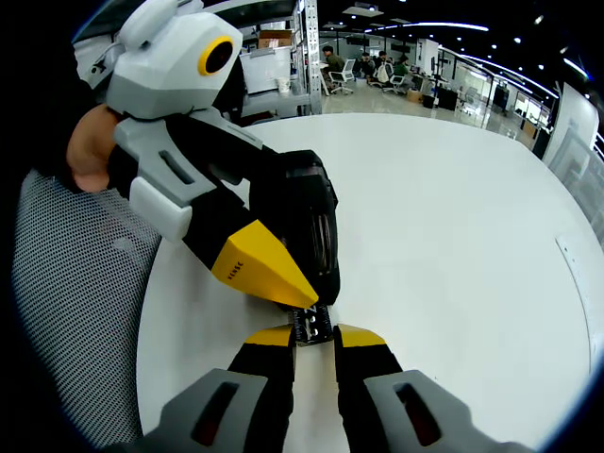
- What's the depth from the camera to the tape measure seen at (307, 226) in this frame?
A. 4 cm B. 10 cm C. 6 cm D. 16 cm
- B.
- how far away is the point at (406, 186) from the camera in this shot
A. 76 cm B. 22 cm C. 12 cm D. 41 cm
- B.
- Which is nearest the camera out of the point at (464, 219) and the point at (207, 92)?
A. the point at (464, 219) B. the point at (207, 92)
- B.
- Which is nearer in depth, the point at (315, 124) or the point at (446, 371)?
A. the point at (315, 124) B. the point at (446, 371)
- B.
